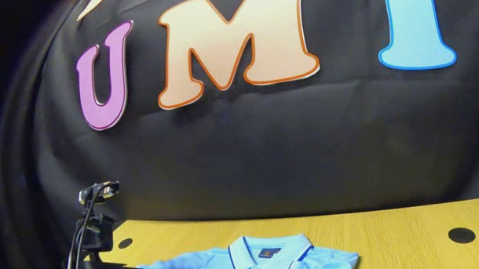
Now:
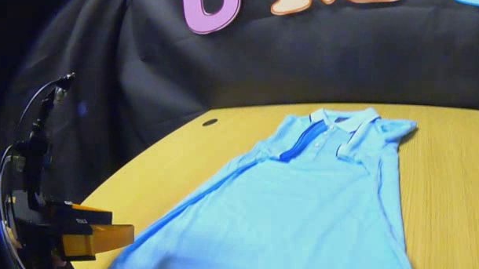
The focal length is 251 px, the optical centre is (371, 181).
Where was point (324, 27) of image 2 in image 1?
[224, 124]
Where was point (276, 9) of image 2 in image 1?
[163, 101]
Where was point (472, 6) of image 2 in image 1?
[406, 72]
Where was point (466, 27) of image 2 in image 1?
[401, 103]
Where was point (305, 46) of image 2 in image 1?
[206, 152]
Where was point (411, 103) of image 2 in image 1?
[344, 211]
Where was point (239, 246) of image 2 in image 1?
out of view
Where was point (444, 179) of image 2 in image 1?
out of view
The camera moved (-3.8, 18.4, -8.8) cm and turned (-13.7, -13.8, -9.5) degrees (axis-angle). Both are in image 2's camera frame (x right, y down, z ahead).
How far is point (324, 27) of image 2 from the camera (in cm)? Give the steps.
Same point in image 1: (224, 124)
Lens distortion: too large to triangulate
Estimated depth ≈ 53.2 cm
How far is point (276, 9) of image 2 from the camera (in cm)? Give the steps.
Same point in image 1: (163, 101)
Lens distortion: too large to triangulate
Estimated depth ≈ 49.1 cm
